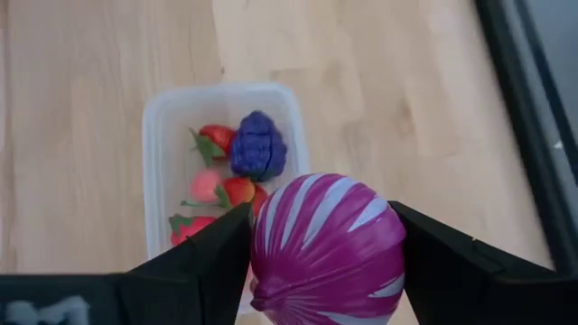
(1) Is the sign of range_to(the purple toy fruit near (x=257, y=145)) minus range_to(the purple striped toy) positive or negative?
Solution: positive
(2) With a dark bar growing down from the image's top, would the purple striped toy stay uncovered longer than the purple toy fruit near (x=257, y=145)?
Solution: yes
